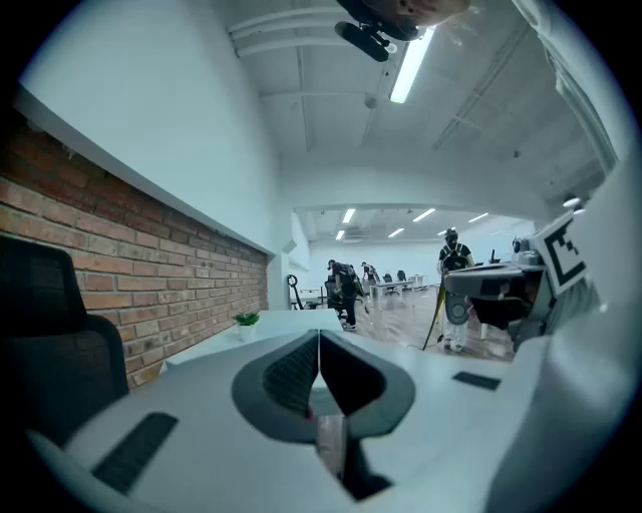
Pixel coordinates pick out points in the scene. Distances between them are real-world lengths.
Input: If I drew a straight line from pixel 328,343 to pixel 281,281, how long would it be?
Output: 1.88 m
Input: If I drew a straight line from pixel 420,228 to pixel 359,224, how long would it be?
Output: 2.21 m
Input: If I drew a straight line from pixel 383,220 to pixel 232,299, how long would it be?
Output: 4.75 m
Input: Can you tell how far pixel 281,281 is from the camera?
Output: 1.89 m
